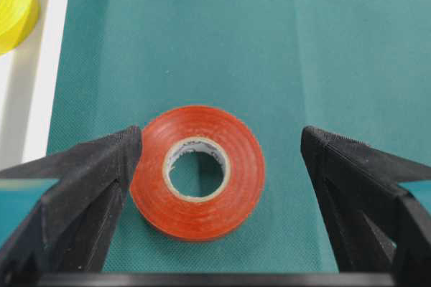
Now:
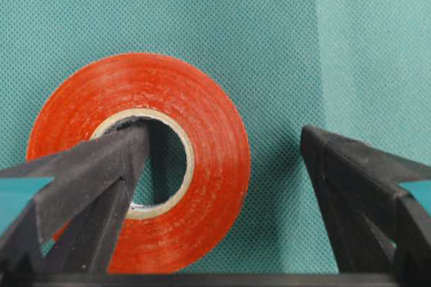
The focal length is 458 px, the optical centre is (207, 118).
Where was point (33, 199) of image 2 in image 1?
on the gripper
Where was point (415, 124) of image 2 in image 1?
hidden
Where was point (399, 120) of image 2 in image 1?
hidden
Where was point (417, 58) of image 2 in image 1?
[367, 122]
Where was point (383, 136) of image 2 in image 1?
hidden
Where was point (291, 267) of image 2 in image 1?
[292, 250]
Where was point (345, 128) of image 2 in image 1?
hidden
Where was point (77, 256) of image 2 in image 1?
on the gripper
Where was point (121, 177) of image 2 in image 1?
on the gripper
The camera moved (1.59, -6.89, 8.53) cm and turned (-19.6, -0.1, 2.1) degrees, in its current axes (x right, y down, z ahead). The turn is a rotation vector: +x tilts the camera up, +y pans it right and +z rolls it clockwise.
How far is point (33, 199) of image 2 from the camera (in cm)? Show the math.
In image 1: it moves with the camera, so can't triangulate
Depth by eye ≈ 9.4 cm
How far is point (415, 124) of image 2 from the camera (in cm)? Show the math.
In image 1: hidden, so can't triangulate
Depth by eye ≈ 16.5 cm
